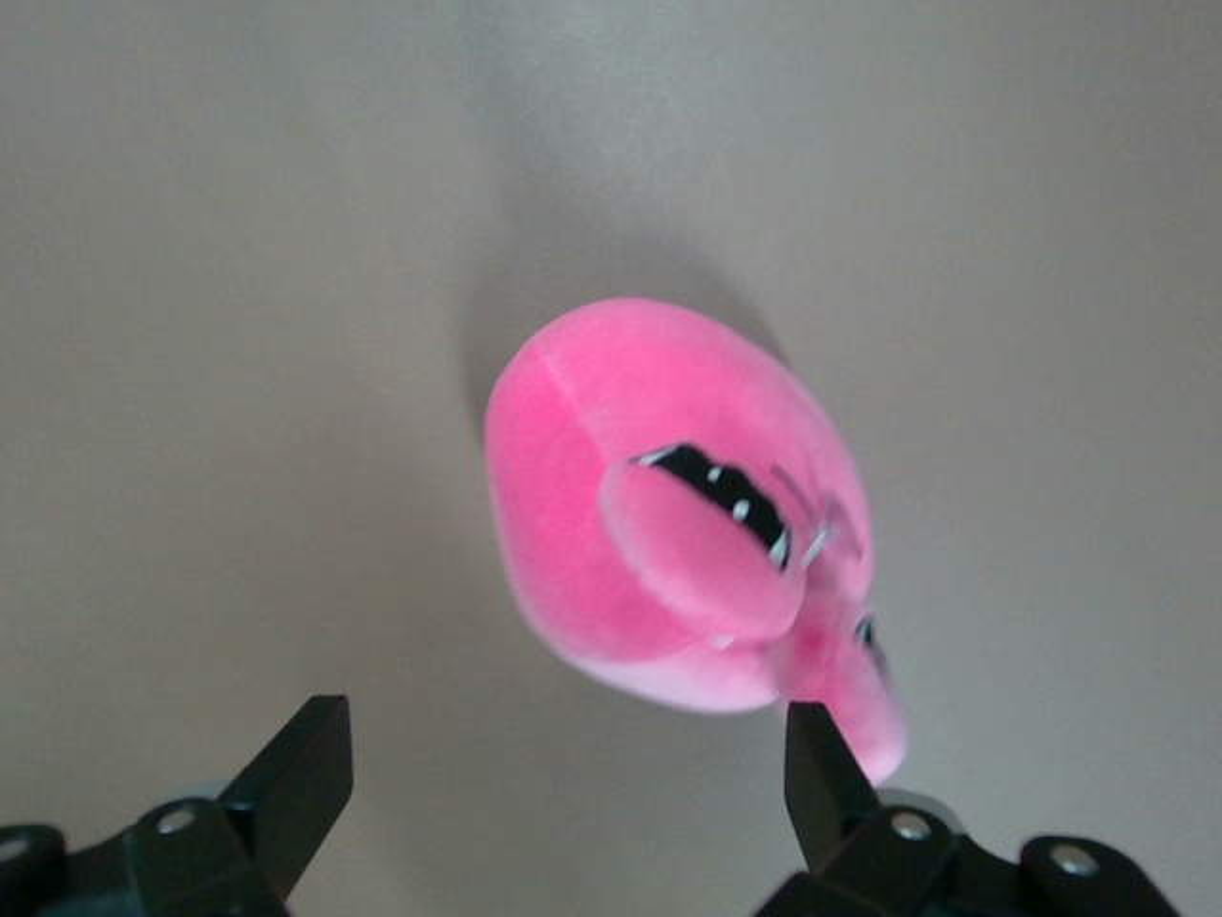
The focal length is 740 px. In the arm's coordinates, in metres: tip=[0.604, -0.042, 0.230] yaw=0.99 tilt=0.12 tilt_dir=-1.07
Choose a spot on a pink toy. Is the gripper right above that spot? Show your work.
Pink toy: pixel (669, 537)
Going straight down, the gripper lands at: (596, 621)
Error right in the picture: about 0.022 m
Error up in the picture: about 0.043 m
Picture right, in the arm's axes = (cos(yaw), sin(yaw)) = (cos(0.99), sin(0.99)) = (0.549, 0.836)
Picture up, in the arm's axes = (-sin(yaw), cos(yaw)) = (-0.836, 0.549)
Move = error right * picture right + error up * picture up = 0.022 * (0.549, 0.836) + 0.043 * (-0.836, 0.549) = (-0.024, 0.042) m
Goal = tip + move = (0.604, -0.042) + (-0.024, 0.042) = (0.580, 0.000) m
Distance to move = sqrt((-0.024)^2 + 0.042^2) = 0.048 m
Lined up (within 0.02 m)? 0.048 >= 0.02, so no
